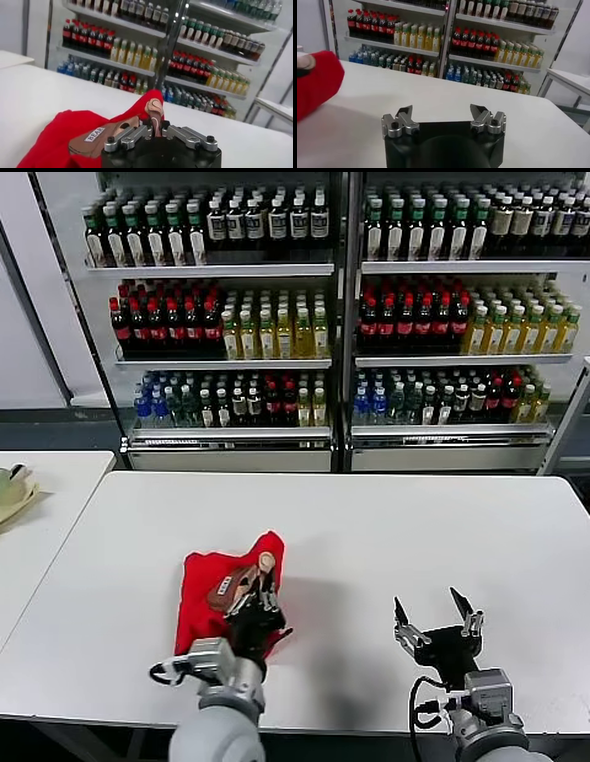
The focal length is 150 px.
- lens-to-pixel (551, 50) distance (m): 1.383
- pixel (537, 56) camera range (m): 1.403
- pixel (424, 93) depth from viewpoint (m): 0.521
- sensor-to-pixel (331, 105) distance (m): 0.385
